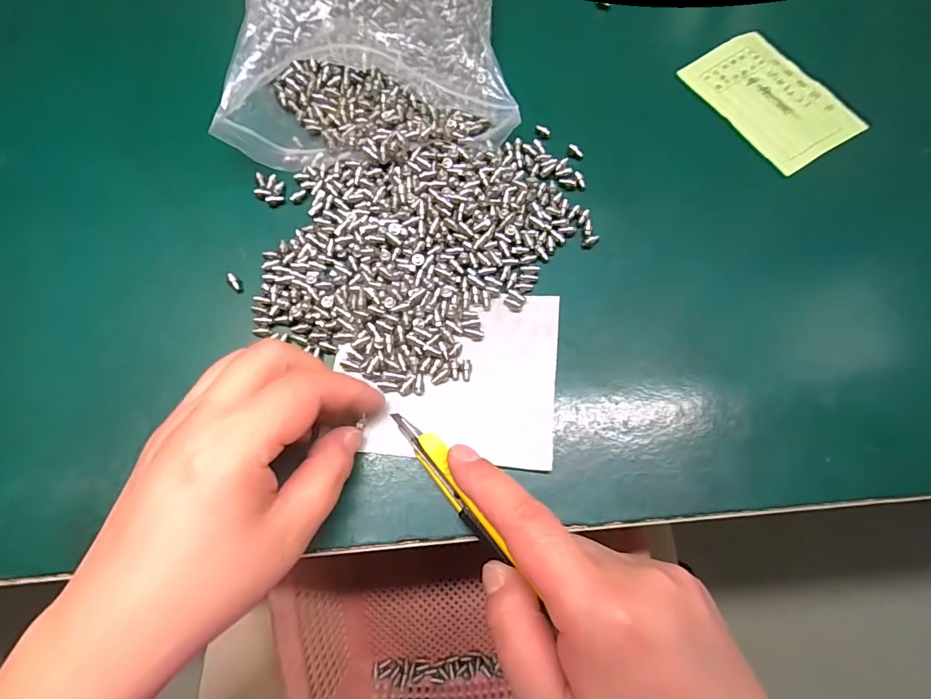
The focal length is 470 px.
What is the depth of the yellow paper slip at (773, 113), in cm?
29.2
